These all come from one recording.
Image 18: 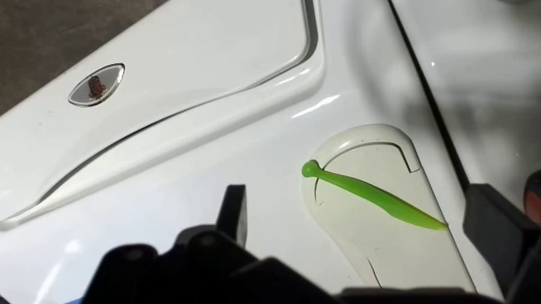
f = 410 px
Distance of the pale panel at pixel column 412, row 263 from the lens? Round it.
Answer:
49 centimeters
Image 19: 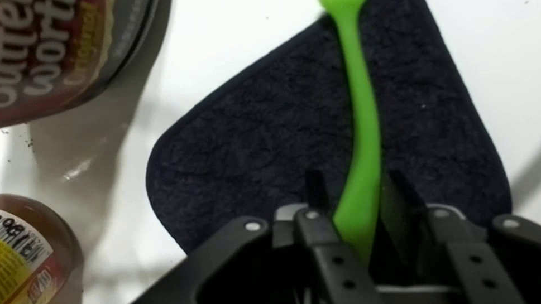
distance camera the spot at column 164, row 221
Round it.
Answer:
22 centimeters
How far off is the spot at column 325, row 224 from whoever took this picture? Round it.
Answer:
12 centimeters
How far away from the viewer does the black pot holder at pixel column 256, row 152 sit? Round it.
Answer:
20 centimeters
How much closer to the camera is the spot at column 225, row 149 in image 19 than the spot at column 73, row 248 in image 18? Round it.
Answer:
40 centimeters
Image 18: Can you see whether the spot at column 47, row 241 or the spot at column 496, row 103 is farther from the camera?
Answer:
the spot at column 47, row 241
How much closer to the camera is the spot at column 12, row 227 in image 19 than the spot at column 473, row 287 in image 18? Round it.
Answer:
28 centimeters
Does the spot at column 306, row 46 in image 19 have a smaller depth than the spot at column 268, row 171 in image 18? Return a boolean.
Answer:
true
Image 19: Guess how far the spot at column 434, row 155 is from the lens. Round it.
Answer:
19 centimeters
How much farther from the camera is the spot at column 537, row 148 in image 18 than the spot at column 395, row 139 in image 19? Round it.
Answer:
21 centimeters
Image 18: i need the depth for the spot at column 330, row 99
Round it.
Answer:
41 centimeters
